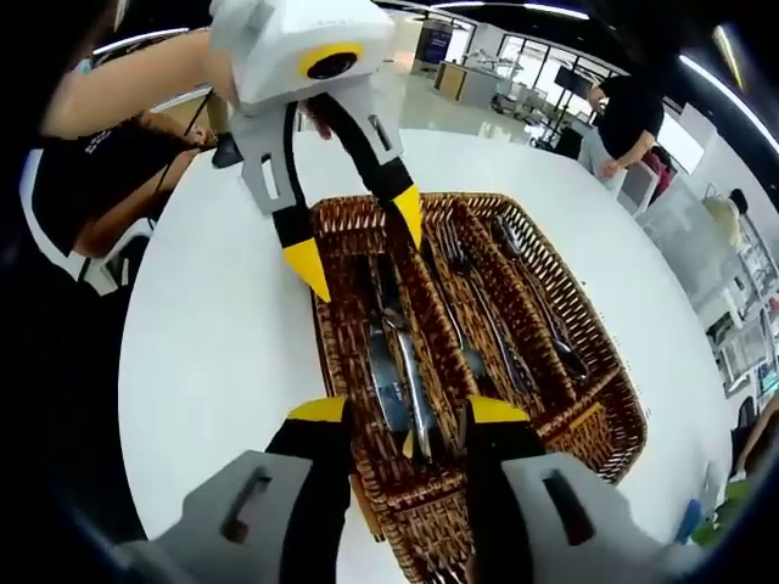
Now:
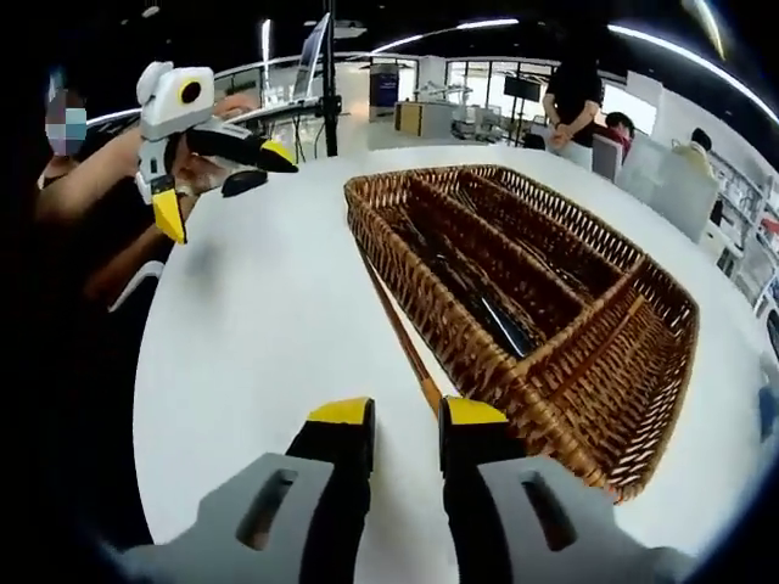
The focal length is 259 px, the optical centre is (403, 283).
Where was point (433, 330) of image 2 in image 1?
hidden
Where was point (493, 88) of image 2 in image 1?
[545, 72]
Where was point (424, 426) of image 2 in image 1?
hidden
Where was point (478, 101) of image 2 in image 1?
[526, 81]
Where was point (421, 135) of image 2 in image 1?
[459, 100]
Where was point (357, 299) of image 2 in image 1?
[295, 354]
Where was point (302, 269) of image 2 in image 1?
[256, 300]
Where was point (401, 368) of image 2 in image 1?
hidden
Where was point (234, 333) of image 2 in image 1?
[192, 360]
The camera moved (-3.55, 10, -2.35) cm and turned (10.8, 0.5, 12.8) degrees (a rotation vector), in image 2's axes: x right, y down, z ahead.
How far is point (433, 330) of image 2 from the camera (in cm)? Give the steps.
Same point in image 1: hidden, so can't triangulate
Depth by eye ≈ 15.6 cm
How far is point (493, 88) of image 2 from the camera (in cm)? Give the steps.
Same point in image 1: (545, 72)
Lens distortion: too large to triangulate
Depth by eye ≈ 396.3 cm
